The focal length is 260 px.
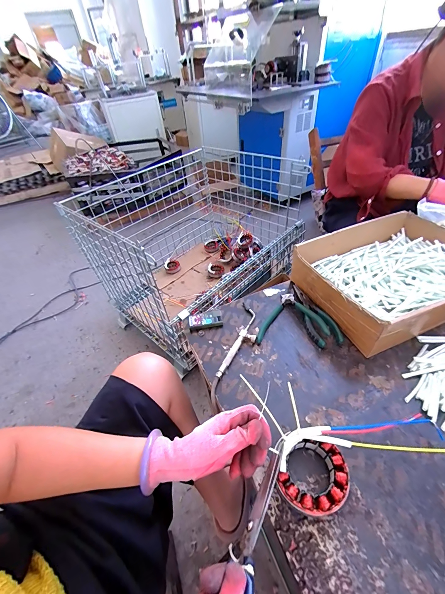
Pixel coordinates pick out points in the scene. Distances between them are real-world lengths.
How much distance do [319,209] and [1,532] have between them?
123.8cm

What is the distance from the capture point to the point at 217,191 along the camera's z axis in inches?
57.21

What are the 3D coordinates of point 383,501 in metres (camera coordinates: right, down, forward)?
(0.192, 0.243, 0.309)

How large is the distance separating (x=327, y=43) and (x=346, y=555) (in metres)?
2.135

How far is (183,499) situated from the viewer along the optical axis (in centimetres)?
77.9

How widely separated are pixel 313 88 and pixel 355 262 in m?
1.433

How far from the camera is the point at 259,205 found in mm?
1308

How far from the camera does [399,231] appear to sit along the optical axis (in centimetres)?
62.1

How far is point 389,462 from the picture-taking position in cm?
33.6

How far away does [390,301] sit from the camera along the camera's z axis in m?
0.502

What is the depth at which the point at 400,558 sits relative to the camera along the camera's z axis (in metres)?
0.273

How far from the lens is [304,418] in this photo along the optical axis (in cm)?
38.1

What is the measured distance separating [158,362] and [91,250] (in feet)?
2.616

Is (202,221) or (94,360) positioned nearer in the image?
(94,360)

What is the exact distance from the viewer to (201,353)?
477 millimetres

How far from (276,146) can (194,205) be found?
0.768 m

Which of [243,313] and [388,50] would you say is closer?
[243,313]

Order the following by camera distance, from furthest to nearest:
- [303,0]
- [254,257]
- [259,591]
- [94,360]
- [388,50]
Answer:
[388,50] → [303,0] → [94,360] → [254,257] → [259,591]

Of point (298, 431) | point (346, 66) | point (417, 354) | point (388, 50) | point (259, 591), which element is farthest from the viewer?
point (388, 50)

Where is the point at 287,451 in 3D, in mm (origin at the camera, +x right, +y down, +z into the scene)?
(80, 191, 321)

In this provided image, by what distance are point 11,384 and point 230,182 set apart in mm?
1420

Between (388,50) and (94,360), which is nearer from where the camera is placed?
(94,360)

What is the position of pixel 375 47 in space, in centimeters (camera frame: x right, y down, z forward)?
(95.2, -154.5, 161.2)
